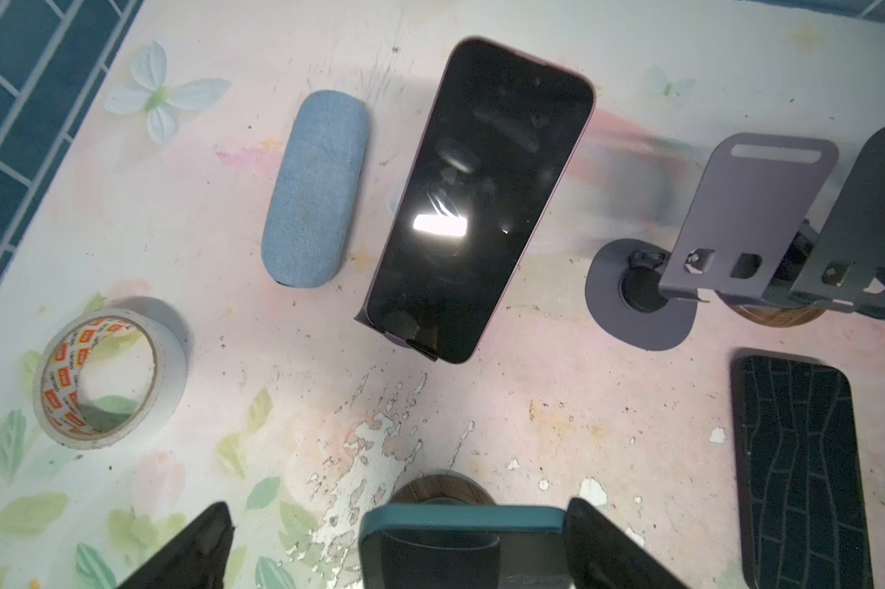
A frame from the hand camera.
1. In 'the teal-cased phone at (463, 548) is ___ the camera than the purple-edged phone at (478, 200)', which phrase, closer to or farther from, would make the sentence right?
closer to
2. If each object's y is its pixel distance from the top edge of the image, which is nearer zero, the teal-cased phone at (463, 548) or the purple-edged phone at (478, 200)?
the purple-edged phone
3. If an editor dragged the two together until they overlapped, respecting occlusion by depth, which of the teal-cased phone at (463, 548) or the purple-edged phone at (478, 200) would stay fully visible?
the teal-cased phone
